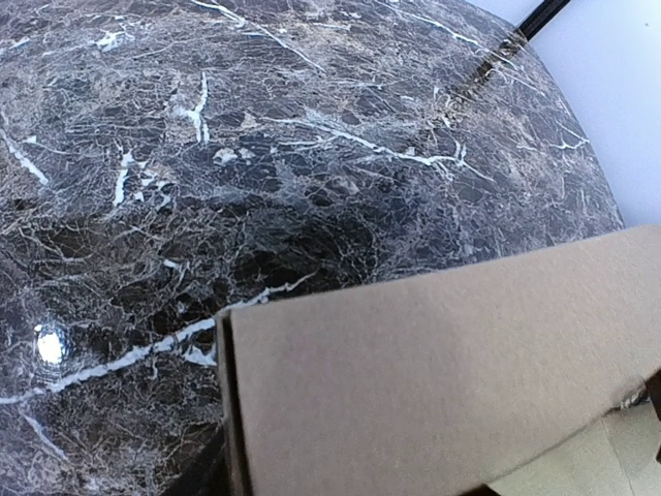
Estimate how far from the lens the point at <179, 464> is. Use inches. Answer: roughly 6.2 inches
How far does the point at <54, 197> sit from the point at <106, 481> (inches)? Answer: roughly 6.7 inches
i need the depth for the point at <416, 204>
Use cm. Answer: roughly 27.2 centimeters
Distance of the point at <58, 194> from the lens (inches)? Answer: roughly 7.0 inches
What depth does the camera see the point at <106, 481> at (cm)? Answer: roughly 13.8 centimeters
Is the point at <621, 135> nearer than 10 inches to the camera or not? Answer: no
